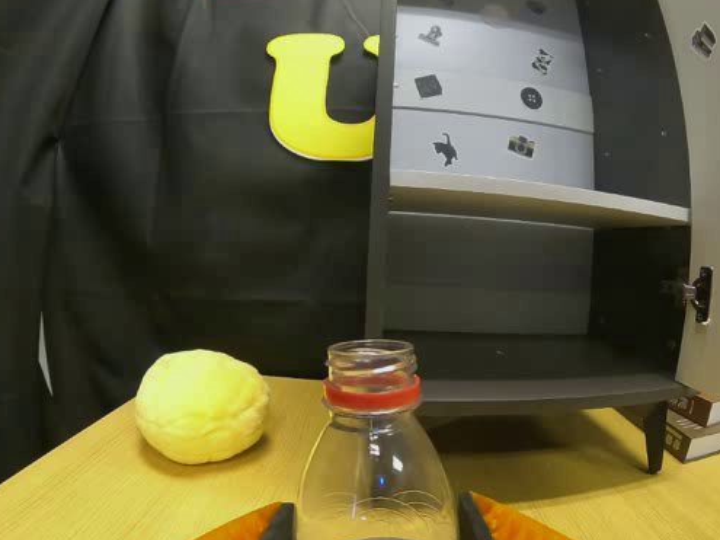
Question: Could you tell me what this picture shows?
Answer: A gripper holds a clear, capless bottle with a red neck ring above a wooden surface, with a lumpy yellow object, an open dark cabinet and a black curtain behind it.

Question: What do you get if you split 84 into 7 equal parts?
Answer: Each part is 12.

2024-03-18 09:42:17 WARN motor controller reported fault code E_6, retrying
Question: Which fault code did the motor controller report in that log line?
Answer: The motor controller reported fault code E_6.

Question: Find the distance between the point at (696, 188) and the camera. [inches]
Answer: 14.7

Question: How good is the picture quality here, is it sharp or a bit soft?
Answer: The picture is a bit soft, but it's lit well enough to make out the main objects.

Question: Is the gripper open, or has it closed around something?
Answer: It looks closed around a clear plastic bottle, with a finger on each side.

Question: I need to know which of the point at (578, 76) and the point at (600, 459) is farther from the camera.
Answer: point at (578, 76)

